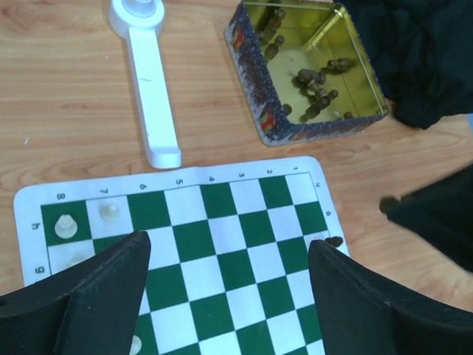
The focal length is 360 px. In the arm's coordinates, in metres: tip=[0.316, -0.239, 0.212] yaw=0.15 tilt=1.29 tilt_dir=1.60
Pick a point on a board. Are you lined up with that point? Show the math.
Board: at (234, 218)
Where the gripper would land, going straight down: (145, 298)
Error right in the image ≈ 0.083 m
Error up in the image ≈ 0.088 m
Image right, in the arm's axes = (cos(yaw), sin(yaw)) = (cos(0.15), sin(0.15)) = (0.989, 0.149)
Image up, in the arm's axes = (-sin(yaw), cos(yaw)) = (-0.149, 0.989)
Move = error right · image right + error up · image up = 0.083 · (0.989, 0.149) + 0.088 · (-0.149, 0.989) = (0.069, 0.099) m
New position = tip + move = (0.316, -0.239) + (0.069, 0.099) = (0.385, -0.140) m
Distance to move = √(0.069² + 0.099²) = 0.121 m
Lined up (within 0.02 m)? 0.121 ≥ 0.02, so no
